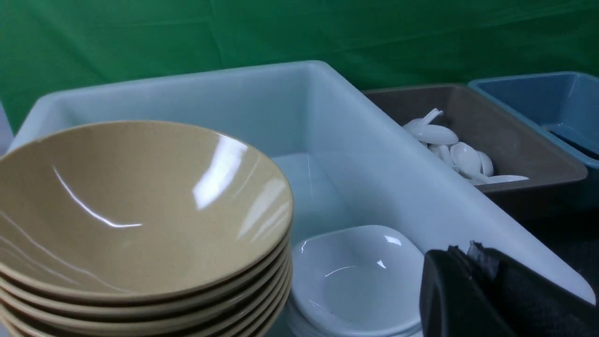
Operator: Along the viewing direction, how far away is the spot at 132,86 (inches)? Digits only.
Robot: 23.1
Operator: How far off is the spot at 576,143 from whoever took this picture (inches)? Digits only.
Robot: 28.9
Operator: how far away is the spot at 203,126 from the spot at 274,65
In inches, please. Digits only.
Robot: 5.5
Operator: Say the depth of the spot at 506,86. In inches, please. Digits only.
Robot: 28.5
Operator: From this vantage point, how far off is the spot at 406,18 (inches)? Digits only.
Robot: 25.5
